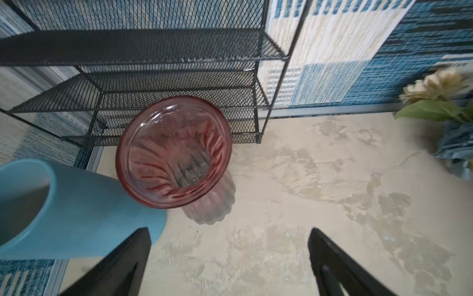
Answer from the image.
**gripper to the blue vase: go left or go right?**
Left

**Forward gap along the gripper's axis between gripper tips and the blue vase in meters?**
0.042 meters

